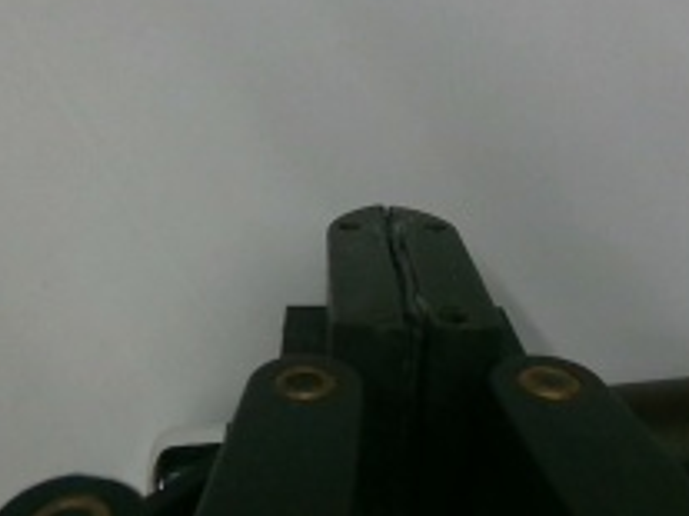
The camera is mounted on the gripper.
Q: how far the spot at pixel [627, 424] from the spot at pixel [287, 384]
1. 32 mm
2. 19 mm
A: 1. 32 mm
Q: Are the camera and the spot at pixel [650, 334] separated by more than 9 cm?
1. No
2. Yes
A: 2. Yes
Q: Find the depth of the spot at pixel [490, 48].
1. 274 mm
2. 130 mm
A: 2. 130 mm
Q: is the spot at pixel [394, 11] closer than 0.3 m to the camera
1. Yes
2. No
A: 1. Yes
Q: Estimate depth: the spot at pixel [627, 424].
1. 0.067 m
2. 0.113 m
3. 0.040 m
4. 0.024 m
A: 1. 0.067 m
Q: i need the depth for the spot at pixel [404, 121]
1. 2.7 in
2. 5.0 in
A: 2. 5.0 in
